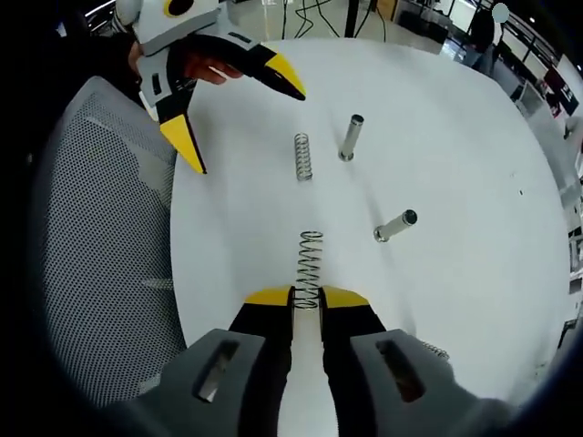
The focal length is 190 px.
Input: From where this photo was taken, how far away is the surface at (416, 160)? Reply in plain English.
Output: The surface at (416, 160) sits about 218 mm away.
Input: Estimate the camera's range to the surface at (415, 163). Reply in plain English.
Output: I'd estimate 216 mm.
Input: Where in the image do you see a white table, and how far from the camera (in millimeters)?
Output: (437, 119), 260 mm
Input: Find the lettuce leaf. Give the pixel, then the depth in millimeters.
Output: This image doesn't seem to have a lettuce leaf in it.
